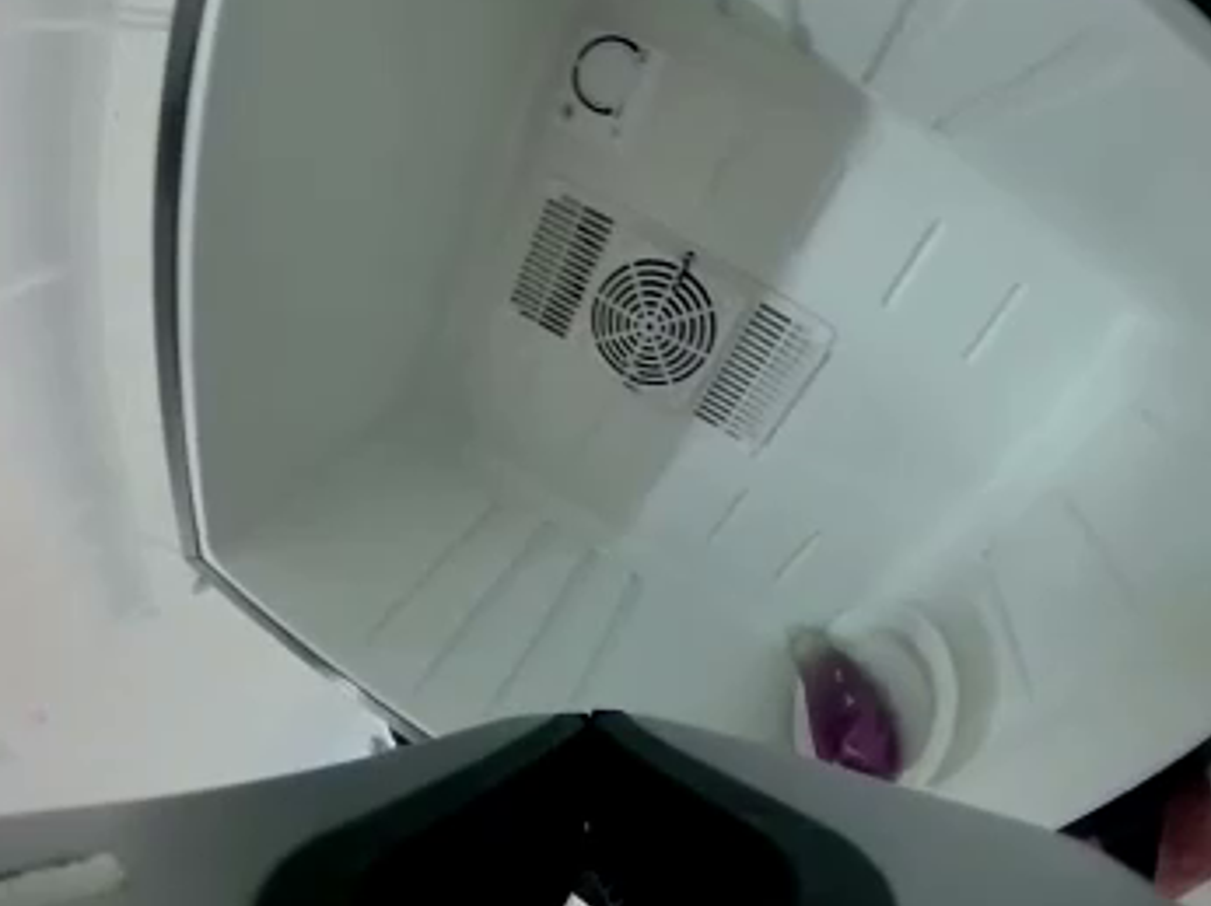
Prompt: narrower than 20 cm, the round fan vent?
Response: yes

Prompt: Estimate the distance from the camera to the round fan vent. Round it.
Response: about 33 cm

